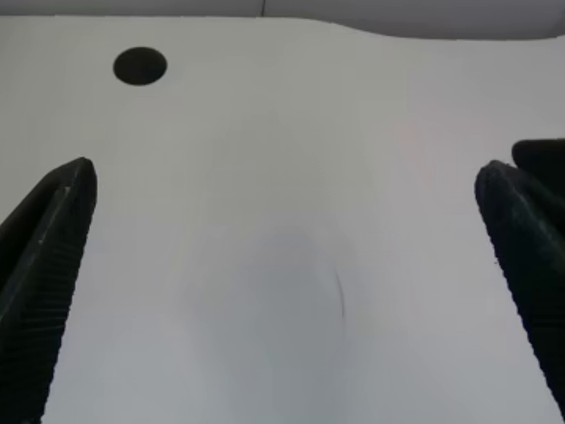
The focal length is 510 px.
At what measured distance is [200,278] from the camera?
443 mm

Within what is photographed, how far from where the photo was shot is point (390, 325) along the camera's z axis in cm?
44.5

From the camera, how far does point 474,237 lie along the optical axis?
0.498 metres

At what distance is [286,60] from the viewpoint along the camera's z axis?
0.580 metres

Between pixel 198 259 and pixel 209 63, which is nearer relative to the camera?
pixel 198 259

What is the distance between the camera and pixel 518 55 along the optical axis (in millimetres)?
626

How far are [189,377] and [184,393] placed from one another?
0.040 ft

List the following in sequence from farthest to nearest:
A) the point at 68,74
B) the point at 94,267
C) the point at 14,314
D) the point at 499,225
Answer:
1. the point at 68,74
2. the point at 94,267
3. the point at 499,225
4. the point at 14,314

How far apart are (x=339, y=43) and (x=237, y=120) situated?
17.1 centimetres

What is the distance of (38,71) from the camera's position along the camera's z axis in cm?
53.2

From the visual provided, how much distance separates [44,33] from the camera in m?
0.561

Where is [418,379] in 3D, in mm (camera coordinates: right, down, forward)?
(110, 136, 426)

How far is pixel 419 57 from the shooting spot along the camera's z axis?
606mm

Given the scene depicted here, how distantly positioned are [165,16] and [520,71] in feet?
1.405

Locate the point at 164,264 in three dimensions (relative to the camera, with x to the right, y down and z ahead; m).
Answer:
(-0.105, 0.046, 0.444)

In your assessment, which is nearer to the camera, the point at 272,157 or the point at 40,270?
the point at 40,270

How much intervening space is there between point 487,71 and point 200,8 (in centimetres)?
36.0

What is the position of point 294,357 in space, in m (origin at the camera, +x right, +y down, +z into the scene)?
(0.009, 0.118, 0.421)

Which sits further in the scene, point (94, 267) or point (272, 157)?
point (272, 157)

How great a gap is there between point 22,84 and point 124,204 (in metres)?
0.194

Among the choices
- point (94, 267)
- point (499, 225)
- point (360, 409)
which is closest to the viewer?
point (499, 225)

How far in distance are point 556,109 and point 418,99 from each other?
0.160 metres

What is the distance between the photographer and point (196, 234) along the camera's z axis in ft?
1.518
